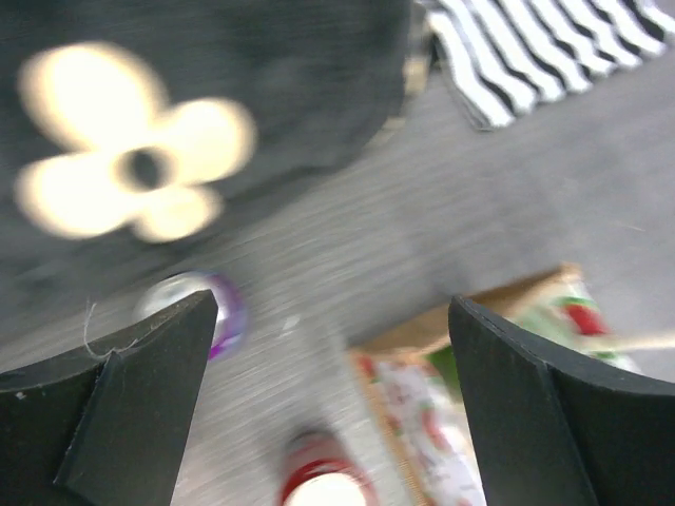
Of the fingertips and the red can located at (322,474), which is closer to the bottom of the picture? the red can located at (322,474)
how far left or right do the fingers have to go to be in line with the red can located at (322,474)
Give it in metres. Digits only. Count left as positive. 0.007
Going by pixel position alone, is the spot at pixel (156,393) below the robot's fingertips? yes
